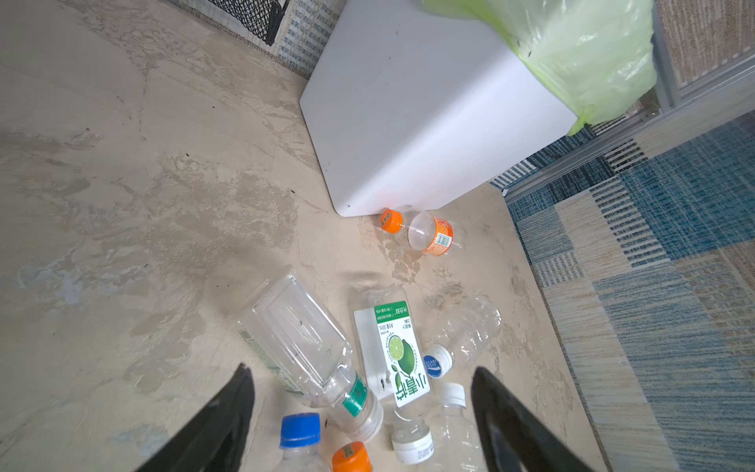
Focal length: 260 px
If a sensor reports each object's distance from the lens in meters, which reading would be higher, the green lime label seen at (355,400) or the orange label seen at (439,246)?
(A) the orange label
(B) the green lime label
(A) the orange label
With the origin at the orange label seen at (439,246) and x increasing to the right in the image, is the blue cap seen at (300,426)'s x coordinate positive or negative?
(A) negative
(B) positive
(A) negative
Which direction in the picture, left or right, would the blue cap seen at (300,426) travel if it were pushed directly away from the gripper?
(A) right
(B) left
(B) left
